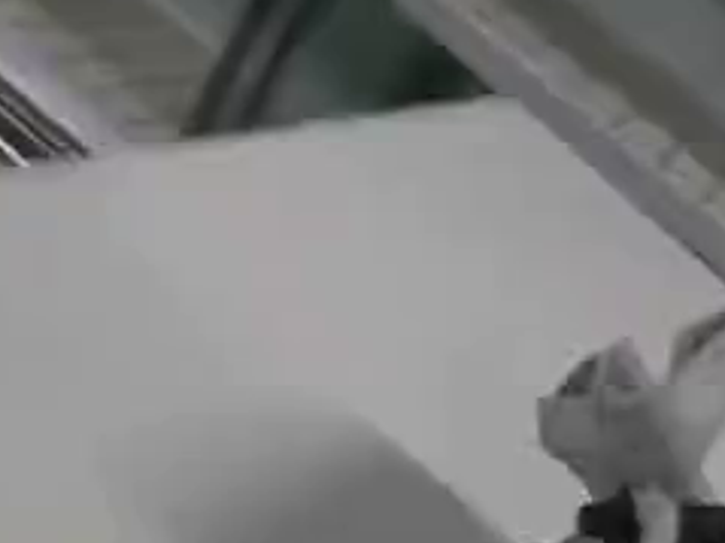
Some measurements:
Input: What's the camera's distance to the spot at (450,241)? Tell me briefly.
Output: Roughly 43.7 cm.
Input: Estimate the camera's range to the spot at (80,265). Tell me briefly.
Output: Approximately 30.7 cm.
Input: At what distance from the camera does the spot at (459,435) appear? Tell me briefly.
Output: 33.1 cm from the camera.
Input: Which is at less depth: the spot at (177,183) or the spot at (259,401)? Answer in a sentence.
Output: That would be the spot at (259,401).
